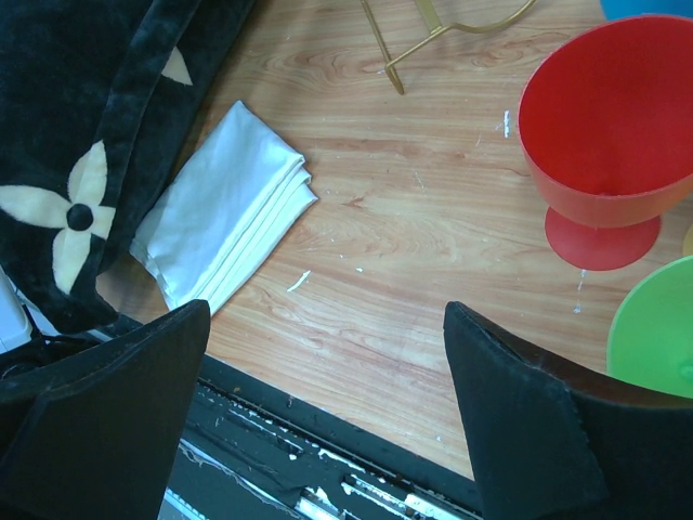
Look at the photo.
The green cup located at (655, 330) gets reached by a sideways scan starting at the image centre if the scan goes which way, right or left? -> right
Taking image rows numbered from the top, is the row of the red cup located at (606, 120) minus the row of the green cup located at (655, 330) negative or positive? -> negative
